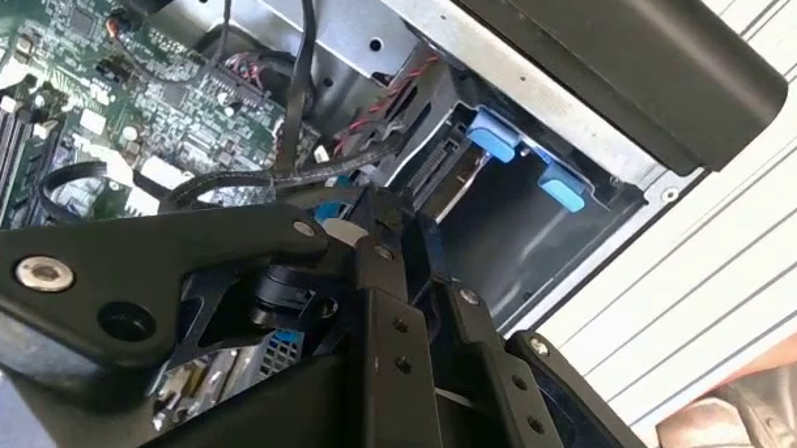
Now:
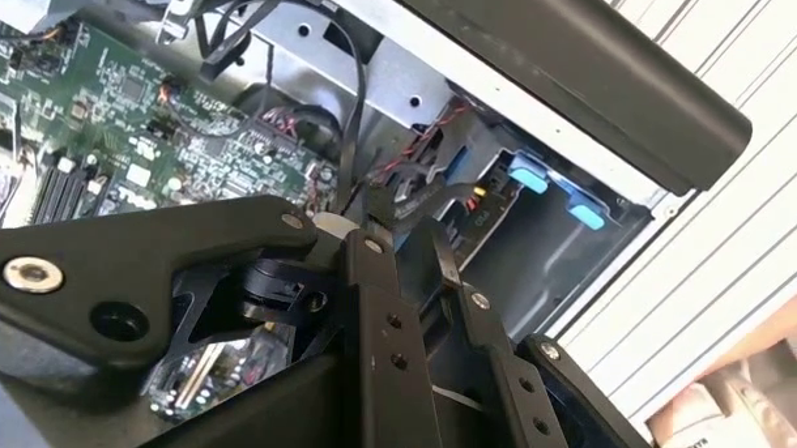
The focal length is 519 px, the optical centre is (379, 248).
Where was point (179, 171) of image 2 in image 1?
[136, 120]
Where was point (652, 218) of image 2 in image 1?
[645, 202]
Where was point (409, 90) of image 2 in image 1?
[368, 31]
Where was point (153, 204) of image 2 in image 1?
[109, 156]
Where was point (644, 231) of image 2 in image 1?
[634, 217]
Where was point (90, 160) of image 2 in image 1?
[39, 101]
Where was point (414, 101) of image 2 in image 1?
[375, 44]
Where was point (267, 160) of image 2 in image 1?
[229, 111]
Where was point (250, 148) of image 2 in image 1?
[212, 98]
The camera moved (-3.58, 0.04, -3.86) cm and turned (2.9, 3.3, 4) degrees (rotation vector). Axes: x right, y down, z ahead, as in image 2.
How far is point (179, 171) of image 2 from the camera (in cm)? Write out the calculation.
Match in image 1: (136, 120)
Lens distortion: small
Corrected for the turn = (136, 120) rotated by (-2.9, -3.3, -4) degrees = (94, 163)
Disparity in x = 94 - 179 = -85 px
Pixels from centre = 94 - 379 = -285 px
Depth = (focal length × move right - pixels from centre × move ahead) / disparity = (519 × (-3.58) - (-285) × (-3.86)) / (-85) = (-1858.02 - 1100.1) / (-85) = -2958.12 / (-85) = 34.8 cm
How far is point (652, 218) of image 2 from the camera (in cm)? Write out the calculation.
Match in image 1: (645, 202)
Lens distortion: small
Corrected for the turn = (645, 202) rotated by (-2.9, -3.3, -4) degrees = (605, 212)
Disparity in x = 605 - 652 = -47 px
Pixels from centre = 605 - 379 = 226 px
Depth = (focal length × move right - pixels from centre × move ahead) / disparity = (519 × (-3.58) - 226 × (-3.86)) / (-47) = (-1858.02 - (-872.36)) / (-47) = -985.66 / (-47) = 21.0 cm
